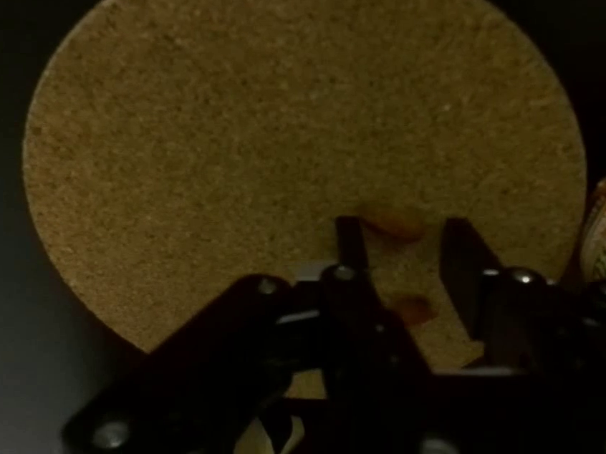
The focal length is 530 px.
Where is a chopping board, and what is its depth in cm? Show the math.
Pixel: (243, 117)
Opposite edges: (23, 177), (557, 81)
Apparent span = √((557 - 23)² + (177 - 81)²) = 543 px
True span ≈ 15.9 cm
Distance from the camera = focal length · true span / apparent span = 530 · 15.9 / 543 = 15.5 cm
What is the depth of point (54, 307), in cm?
21.5
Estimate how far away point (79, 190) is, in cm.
16.8
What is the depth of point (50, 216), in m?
0.176
